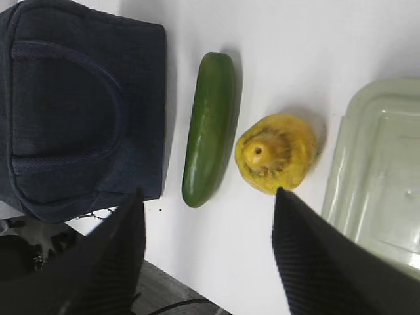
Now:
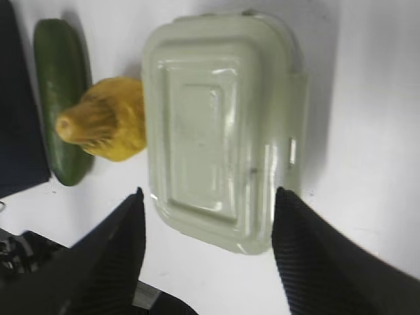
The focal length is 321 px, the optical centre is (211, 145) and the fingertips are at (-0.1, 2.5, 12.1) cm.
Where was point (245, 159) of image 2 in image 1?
out of view
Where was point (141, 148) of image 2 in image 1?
[296, 186]
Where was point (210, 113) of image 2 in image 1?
out of view
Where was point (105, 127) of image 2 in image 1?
[283, 160]
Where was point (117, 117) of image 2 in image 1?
[291, 153]
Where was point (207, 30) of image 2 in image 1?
out of view
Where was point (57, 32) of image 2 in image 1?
[224, 65]
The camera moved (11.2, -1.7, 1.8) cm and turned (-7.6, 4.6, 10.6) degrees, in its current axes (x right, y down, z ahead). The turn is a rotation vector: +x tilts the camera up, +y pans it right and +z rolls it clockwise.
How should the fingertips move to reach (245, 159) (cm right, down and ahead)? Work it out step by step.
Match in image 1: out of view, so can't triangulate
Estimated depth ≈ 17.3 cm
Right of the camera = (x - centre x) * depth / focal length = (245 - 211) * 17.3 / 321 = 1.8 cm
Down from the camera = (y - centre y) * depth / focal length = (159 - 145) * 17.3 / 321 = 0.8 cm
From the fingertips = (right, down, depth) - fingertips = (1.8, 0.8, 17.3) - (-0.1, 2.5, 12.1) = (1.9, -1.7, 5.2) cm
Between the fingers? no
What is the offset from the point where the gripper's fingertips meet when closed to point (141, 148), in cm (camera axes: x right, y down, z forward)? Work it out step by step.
Match in image 1: (296, 186)
Lens distortion: small
With the camera's turn undone = (296, 186) rotated by (7.6, -4.6, -10.6) degrees = (271, 129)
Parallax in x = 271 - 141 = 130 px
Pixels from centre = 271 - 211 = 60 px
Depth = (focal length * move right - pixels from centre * move ahead) / parallax = (321 * 11.2 - 60 * 1.8) / 130 = (3595.2 - 108) / 130 = 3487.2 / 130 = 26.8 cm
Right of the camera = (x - centre x) * depth / focal length = (141 - 211) * 26.8 / 321 = -5.8 cm
Down from the camera = (y - centre y) * depth / focal length = (148 - 145) * 26.8 / 321 = 0.3 cm
From the fingertips = (right, down, depth) - fingertips = (-5.8, 0.3, 26.8) - (-0.1, 2.5, 12.1) = (-5.7, -2.2, 14.7) cm
Between the fingers? no
